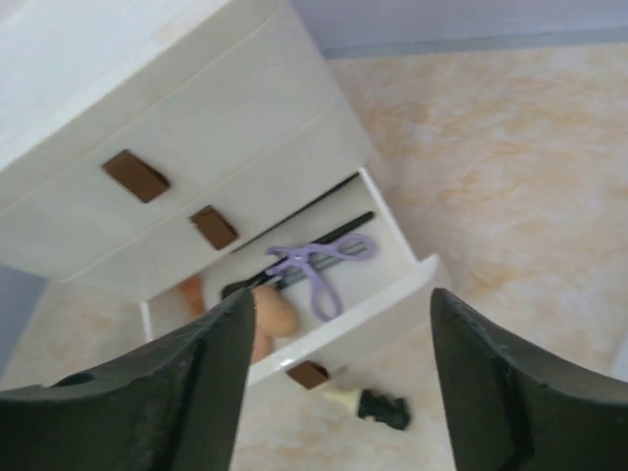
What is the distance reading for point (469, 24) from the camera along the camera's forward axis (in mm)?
449

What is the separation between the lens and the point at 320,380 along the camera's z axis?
342 millimetres

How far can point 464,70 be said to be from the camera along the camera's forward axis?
0.437m

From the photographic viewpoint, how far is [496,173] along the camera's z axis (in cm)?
37.8

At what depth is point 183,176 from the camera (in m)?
0.292

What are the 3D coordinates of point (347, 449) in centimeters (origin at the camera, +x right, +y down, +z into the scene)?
(2.8, 17.7, 34.6)

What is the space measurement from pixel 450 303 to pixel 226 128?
198 mm

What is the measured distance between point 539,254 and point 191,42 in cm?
29.5

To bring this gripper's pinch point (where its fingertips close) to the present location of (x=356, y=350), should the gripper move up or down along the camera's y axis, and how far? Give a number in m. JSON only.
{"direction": "down", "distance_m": 0.074}

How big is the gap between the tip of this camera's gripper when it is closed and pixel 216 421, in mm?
60

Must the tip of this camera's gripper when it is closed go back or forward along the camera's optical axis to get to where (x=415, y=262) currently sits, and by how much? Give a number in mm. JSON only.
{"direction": "forward", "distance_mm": 153}

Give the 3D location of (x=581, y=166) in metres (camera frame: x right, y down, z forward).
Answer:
(0.231, -0.060, 0.345)

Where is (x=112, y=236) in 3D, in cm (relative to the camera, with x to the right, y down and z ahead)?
(-14.3, 0.1, 31.7)

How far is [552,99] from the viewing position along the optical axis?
1.245 ft

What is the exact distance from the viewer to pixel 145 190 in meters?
0.279

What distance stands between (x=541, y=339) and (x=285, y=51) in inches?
10.81

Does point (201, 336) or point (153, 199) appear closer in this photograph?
point (201, 336)

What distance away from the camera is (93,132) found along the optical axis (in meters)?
0.245

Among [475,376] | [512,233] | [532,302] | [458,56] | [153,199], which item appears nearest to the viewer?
[475,376]

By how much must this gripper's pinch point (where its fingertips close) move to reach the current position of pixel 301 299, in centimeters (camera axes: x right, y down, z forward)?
(-2.1, 4.0, 25.9)

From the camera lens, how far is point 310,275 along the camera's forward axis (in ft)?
1.297

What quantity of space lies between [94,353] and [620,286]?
1.778 feet

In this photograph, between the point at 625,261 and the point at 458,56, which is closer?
the point at 625,261

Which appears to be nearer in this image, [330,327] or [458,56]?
[330,327]

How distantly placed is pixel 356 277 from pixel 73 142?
0.796ft

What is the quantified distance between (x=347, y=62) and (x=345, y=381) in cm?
37.0

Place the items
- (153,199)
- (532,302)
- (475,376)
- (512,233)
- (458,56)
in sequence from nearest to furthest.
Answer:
(475,376)
(153,199)
(532,302)
(512,233)
(458,56)
